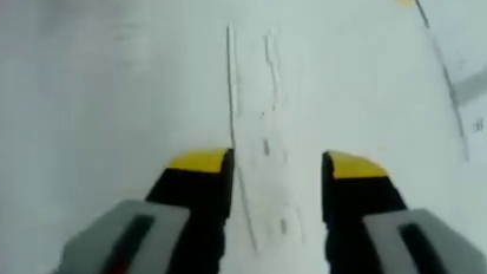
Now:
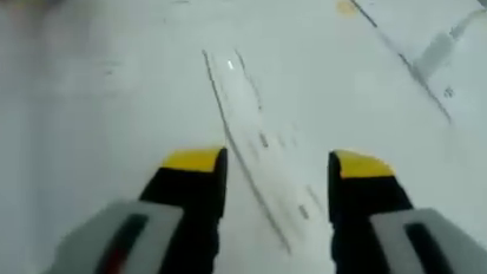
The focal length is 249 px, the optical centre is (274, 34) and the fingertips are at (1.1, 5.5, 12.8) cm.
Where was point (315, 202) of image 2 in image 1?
[297, 214]
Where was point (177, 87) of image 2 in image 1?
[194, 64]
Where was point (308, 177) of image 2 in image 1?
[304, 183]
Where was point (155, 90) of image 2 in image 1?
[171, 64]
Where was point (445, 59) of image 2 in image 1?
out of view
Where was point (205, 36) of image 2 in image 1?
[237, 4]
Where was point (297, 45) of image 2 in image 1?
[339, 33]
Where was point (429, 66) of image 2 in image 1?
[468, 93]
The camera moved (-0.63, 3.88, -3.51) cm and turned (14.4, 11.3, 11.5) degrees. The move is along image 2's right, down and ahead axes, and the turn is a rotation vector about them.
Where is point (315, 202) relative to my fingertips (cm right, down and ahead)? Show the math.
Same point in image 1: (297, 214)
Lens distortion: too large to triangulate
Depth by eye: about 14.8 cm
Right of the camera: about 3.0 cm
Down from the camera: about 12.1 cm
From the fingertips = (right, down, depth) - fingertips = (3.0, 12.1, 14.8) - (1.1, 5.5, 12.8) = (1.9, 6.6, 2.0) cm
Would closing now pinch that exact spot? no
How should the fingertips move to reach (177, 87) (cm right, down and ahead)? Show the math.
Same point in image 1: (194, 64)
Lens distortion: small
With the camera's turn undone = (194, 64) rotated by (-14.4, -11.3, -11.5) degrees = (143, 161)
Disparity in y = 161 - 87 = 74 px
Pixels from centre = 161 - 34 = 127 px
Depth = (focal length * move down - pixels from centre * move ahead) / disparity = (249 * 3.88 - 127 * (-3.51)) / 74 = (966.12 - (-445.77)) / 74 = 1411.89 / 74 = 19.1 cm
Right of the camera: about -8.0 cm
Down from the camera: about 4.4 cm
From the fingertips = (right, down, depth) - fingertips = (-8.0, 4.4, 19.1) - (1.1, 5.5, 12.8) = (-9.1, -1.1, 6.3) cm
Would closing now pinch that exact spot? no
